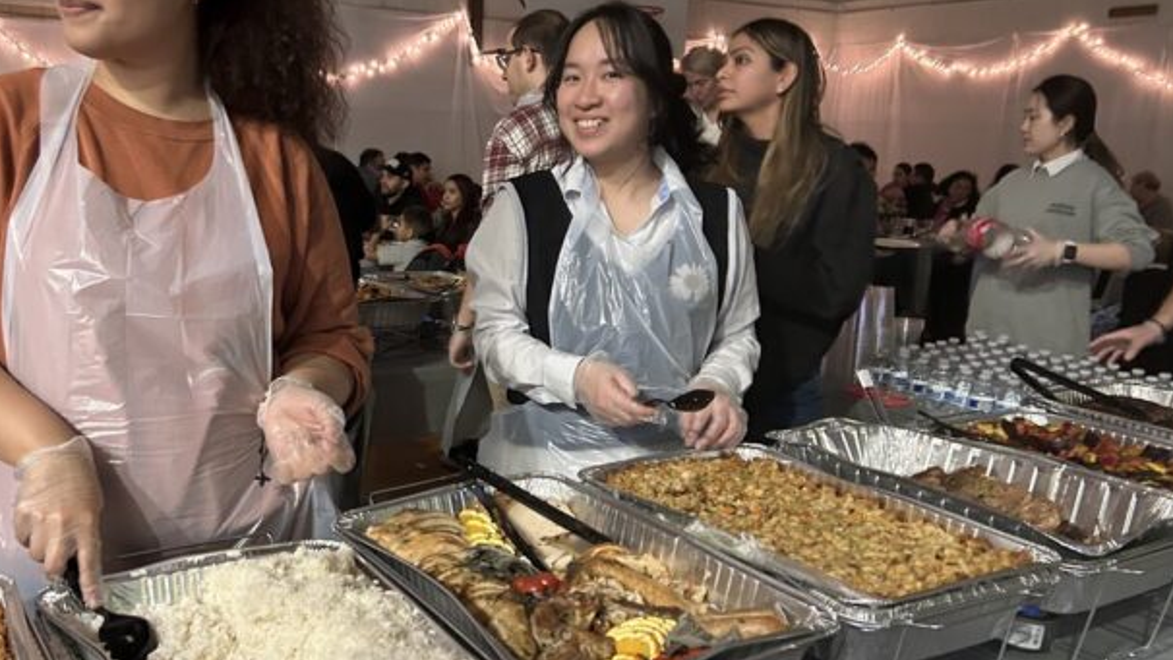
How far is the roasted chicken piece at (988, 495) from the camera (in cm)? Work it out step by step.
Opposite edges: (922, 471), (1064, 526)
Real size ≈ 24.8 cm
Size in the image = √((1064 - 922)² + (526 - 471)²) = 152 px
Focal length ≈ 990 px
Distance = focal length · real size / size in the image = 990 · 24.8 / 152 = 161.5 cm
